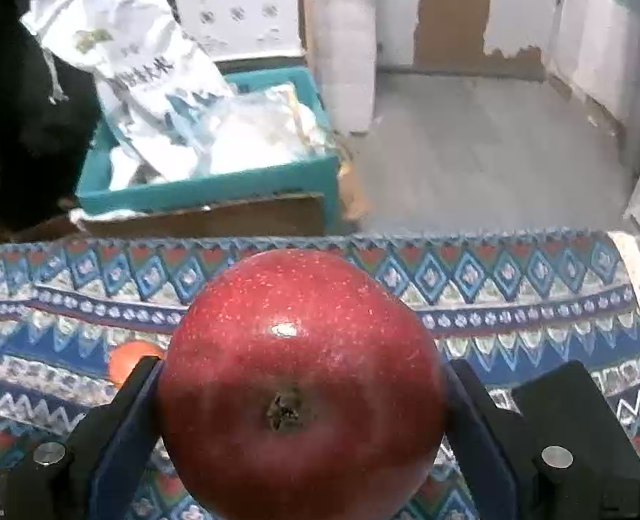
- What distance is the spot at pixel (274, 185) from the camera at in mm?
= 567
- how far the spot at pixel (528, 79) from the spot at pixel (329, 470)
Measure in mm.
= 1895
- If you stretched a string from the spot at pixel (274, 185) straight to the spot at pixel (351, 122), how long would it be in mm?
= 750
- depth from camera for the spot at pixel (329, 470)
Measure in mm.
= 76
